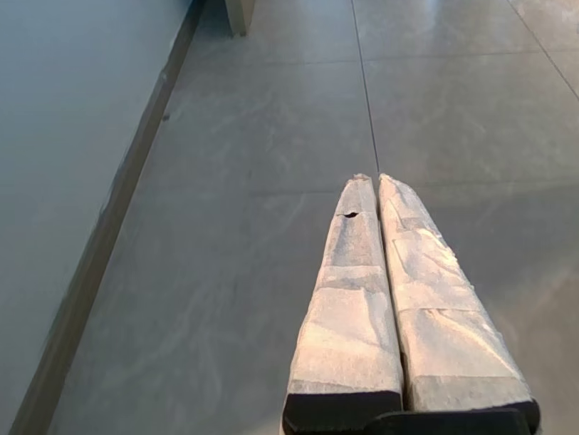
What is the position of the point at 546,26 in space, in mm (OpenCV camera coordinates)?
(916, -681, 1560)

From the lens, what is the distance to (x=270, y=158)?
3.962 ft

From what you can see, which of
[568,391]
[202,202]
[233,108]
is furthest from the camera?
[233,108]

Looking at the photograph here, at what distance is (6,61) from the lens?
2.443ft

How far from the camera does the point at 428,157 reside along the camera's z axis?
115.0 centimetres

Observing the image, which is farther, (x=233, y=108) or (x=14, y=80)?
(x=233, y=108)

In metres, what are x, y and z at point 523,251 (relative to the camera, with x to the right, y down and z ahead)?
(0.486, 0.071, 0.918)

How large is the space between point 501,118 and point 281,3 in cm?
106.8

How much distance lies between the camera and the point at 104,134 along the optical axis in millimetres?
1058

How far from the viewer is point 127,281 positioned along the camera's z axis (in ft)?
3.212

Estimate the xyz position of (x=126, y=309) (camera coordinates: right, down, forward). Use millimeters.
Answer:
(-315, 180, 932)

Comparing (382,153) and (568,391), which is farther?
(382,153)

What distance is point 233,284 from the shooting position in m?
0.948

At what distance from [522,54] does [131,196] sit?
1.276 m

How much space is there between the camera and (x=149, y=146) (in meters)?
1.284

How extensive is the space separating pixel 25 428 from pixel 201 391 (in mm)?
261

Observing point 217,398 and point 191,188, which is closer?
point 217,398

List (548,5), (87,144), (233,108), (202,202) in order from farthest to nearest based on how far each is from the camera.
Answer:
(548,5)
(233,108)
(202,202)
(87,144)

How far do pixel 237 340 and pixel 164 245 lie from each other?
0.982 feet

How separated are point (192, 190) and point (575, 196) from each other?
906mm

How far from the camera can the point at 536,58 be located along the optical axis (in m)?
1.426

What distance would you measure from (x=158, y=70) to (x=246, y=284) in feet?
2.590

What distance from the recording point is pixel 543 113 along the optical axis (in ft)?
4.022
